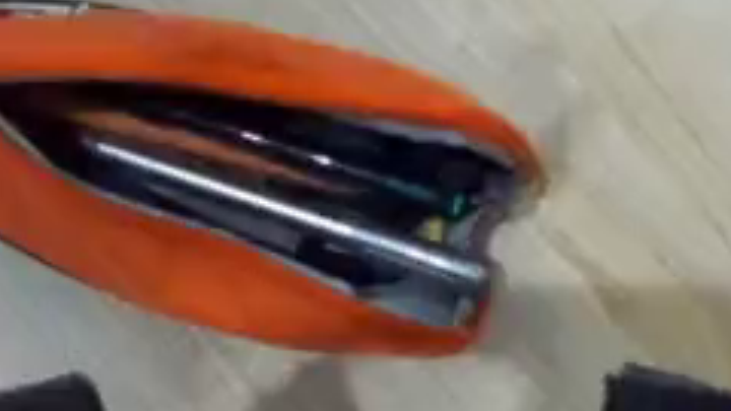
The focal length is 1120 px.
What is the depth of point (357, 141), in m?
0.344
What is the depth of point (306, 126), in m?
0.344
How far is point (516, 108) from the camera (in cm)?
39.2
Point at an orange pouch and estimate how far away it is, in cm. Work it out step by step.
Location: (248, 175)
Edges: (129, 298), (197, 20)
Apparent size = √((197 − 129)² + (298 − 20)²) = 286 px
True size ≈ 8.5 cm
Distance = focal length × true size ÷ apparent size = 1120 × 8.5 ÷ 286 = 33.3 cm
